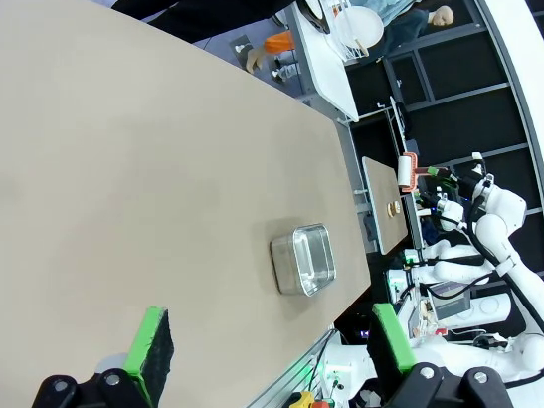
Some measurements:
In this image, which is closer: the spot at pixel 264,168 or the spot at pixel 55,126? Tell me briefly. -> The spot at pixel 55,126, I think.
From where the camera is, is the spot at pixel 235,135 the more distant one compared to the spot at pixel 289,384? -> No
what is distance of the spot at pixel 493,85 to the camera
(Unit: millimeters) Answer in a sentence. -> The depth is 3591 millimetres.
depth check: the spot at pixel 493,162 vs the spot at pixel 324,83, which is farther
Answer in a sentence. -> The spot at pixel 493,162 is the more distant one.
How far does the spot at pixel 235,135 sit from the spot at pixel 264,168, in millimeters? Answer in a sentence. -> I get 98 millimetres.
